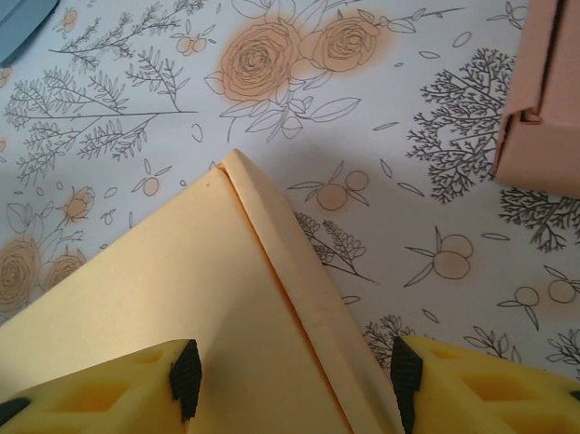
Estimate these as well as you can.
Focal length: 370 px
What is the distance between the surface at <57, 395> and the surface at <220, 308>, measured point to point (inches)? about 1.7 in
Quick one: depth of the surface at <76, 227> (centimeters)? about 18.6 cm
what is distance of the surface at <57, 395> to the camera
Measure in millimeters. about 64 mm
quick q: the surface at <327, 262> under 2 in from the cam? no
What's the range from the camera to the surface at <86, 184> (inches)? about 7.5 in
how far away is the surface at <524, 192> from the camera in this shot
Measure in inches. about 4.5 in
